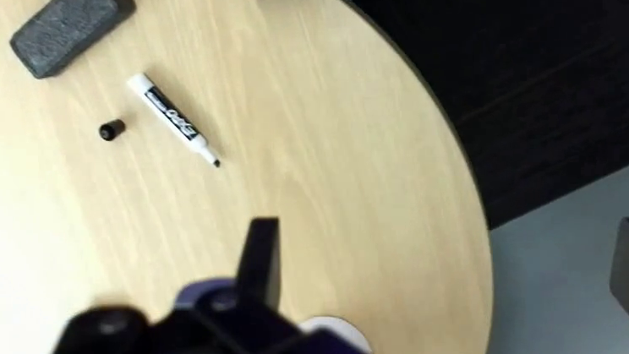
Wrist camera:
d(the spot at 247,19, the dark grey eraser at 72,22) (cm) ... 17
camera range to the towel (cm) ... No towel in view.
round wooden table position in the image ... 341,119
